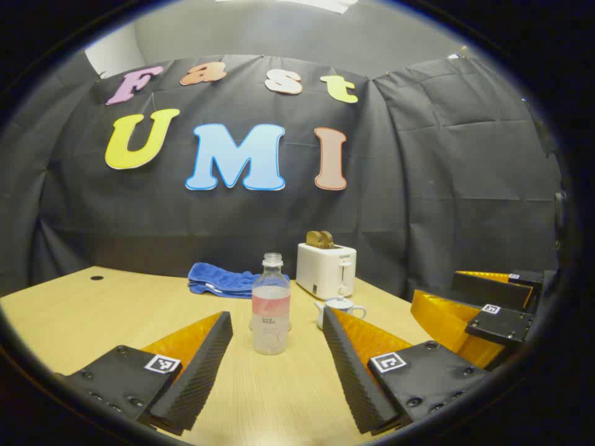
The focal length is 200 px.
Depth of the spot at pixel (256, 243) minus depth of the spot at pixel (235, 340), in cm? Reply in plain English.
by 35.6 cm
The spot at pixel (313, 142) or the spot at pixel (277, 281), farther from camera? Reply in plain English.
The spot at pixel (313, 142), by depth.
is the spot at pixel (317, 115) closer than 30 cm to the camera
no
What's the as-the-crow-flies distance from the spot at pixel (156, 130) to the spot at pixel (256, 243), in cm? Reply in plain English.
They're about 67.1 cm apart.
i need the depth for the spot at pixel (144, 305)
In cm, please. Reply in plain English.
Somewhere near 35.4 cm.
